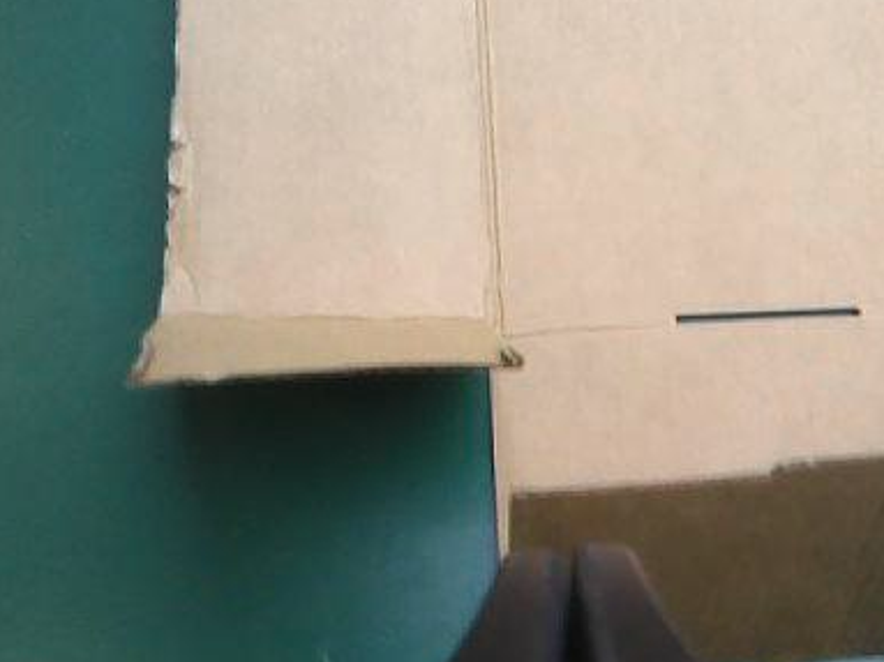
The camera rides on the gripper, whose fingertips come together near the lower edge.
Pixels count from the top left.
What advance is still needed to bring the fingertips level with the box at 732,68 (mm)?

approx. 298 mm

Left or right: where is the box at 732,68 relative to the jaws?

right

